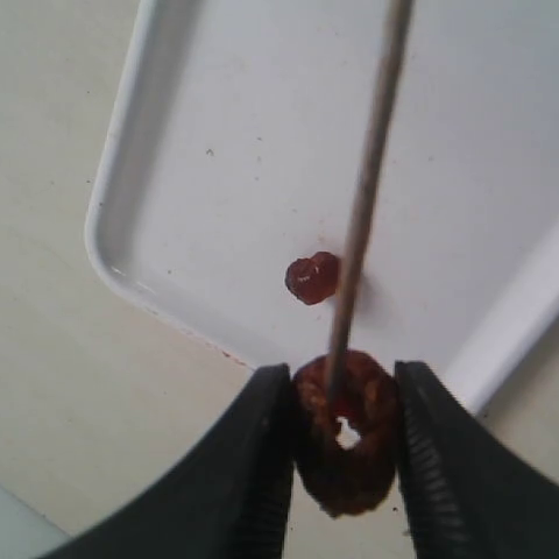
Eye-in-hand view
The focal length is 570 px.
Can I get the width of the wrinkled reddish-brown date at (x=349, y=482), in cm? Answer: 1.9
